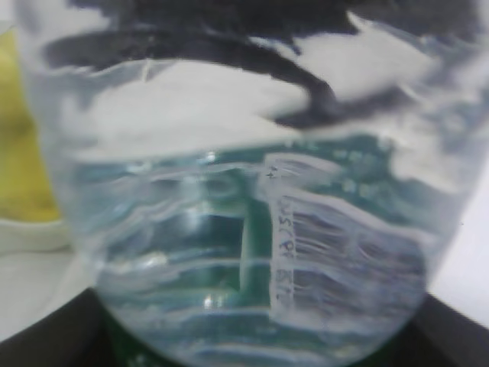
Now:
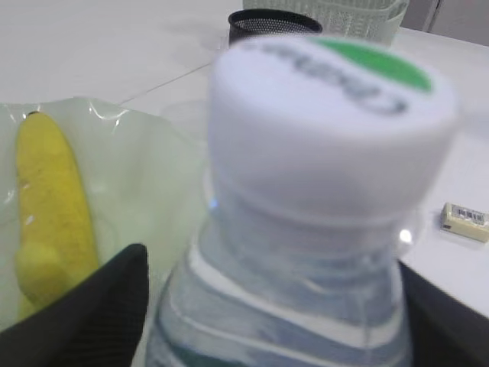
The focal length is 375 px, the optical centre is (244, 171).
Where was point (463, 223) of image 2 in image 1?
out of view
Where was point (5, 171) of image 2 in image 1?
out of view
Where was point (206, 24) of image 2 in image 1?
out of view
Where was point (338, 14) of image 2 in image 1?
out of view
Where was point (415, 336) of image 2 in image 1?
on the gripper
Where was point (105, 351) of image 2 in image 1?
on the gripper
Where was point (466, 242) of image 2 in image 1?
out of view
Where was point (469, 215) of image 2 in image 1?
out of view
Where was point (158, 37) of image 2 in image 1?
out of view
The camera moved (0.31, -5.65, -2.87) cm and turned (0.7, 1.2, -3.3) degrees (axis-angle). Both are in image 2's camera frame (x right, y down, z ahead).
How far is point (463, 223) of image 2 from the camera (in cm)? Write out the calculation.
In image 1: out of view, so can't triangulate
Depth ≈ 30.6 cm
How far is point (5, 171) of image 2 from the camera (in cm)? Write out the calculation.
In image 1: out of view, so can't triangulate
Depth ≈ 28.1 cm
